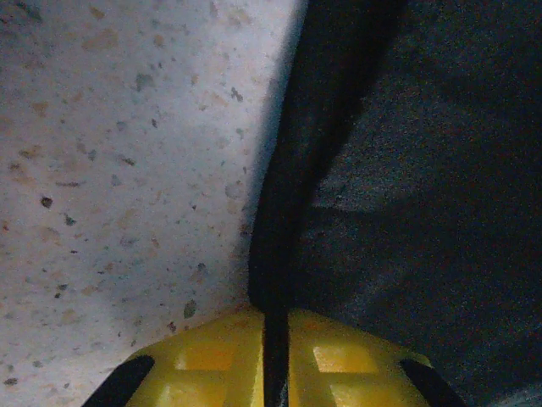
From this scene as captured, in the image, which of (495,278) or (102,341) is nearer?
(102,341)

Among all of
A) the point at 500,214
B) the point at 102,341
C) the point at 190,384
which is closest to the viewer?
the point at 190,384

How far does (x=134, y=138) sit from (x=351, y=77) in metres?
0.045

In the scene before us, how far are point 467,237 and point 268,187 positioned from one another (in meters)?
0.073

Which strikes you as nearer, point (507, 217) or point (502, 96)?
point (502, 96)

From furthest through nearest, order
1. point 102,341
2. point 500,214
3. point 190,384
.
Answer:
point 500,214, point 102,341, point 190,384

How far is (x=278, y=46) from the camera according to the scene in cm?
6.4

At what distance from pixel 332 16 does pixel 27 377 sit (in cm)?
10.1

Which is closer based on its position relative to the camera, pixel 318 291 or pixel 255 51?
pixel 255 51

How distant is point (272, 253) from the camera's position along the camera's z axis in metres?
0.080

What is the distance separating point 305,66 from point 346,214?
1.49 inches

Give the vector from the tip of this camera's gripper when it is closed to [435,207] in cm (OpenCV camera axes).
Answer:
(4.6, -3.3, 0.2)

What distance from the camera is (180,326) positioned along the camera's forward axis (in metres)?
0.085

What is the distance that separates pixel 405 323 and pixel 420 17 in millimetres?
94

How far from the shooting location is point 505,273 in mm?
124

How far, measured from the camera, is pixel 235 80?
2.51 inches

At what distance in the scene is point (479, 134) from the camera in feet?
0.288

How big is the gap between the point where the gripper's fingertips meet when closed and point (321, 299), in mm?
15

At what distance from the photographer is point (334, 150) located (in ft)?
0.248

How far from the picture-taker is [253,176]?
0.244ft

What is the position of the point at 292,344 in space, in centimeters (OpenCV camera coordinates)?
(0.4, 2.9, 6.8)

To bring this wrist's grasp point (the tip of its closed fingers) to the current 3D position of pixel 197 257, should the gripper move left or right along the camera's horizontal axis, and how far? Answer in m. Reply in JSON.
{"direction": "left", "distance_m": 0.019}

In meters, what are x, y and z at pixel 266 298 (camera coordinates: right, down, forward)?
(-0.001, 0.025, 0.086)

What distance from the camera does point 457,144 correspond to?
0.285ft

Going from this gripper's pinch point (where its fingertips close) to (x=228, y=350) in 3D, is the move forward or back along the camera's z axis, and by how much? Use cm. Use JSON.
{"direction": "back", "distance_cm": 2.3}

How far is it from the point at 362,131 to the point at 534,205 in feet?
0.257

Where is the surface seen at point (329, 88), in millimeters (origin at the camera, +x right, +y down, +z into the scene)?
(12, -23, 65)
